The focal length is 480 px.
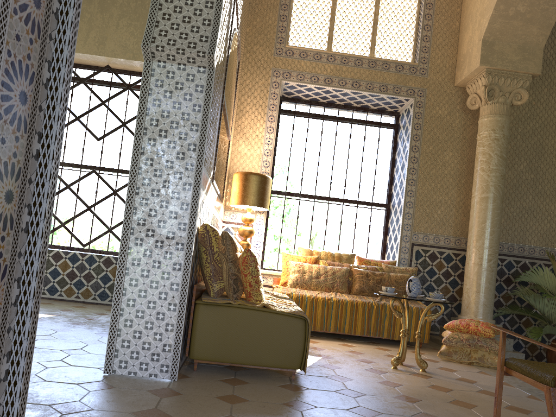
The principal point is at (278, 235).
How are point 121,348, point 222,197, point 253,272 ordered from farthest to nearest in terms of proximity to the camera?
1. point 222,197
2. point 253,272
3. point 121,348

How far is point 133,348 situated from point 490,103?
26.6 feet

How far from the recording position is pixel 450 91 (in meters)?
10.2

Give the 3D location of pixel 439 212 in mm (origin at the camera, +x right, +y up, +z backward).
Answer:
(3371, 487, -10032)

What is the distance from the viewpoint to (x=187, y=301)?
4.70 metres

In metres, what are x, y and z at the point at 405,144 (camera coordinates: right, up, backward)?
(2.74, 1.97, -10.36)

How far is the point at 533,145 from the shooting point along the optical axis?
10.2 m

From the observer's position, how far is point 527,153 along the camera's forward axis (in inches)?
401

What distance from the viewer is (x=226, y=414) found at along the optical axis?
3.86m

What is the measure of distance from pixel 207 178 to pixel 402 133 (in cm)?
636

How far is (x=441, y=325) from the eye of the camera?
9925 millimetres

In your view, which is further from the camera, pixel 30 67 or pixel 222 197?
pixel 222 197

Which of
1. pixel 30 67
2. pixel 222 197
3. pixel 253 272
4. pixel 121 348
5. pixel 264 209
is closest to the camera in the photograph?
pixel 30 67

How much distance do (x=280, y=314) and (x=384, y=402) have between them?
4.44 ft

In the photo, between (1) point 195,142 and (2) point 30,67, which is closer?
(2) point 30,67

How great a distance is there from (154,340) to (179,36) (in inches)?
117

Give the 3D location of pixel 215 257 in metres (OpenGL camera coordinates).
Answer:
(-0.70, -0.25, -5.37)

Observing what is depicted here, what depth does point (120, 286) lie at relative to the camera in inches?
182

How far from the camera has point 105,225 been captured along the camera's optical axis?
9944 millimetres

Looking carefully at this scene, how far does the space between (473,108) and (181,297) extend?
7762 mm

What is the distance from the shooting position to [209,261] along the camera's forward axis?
17.5 feet

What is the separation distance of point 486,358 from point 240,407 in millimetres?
4882

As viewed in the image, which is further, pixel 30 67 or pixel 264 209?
pixel 264 209
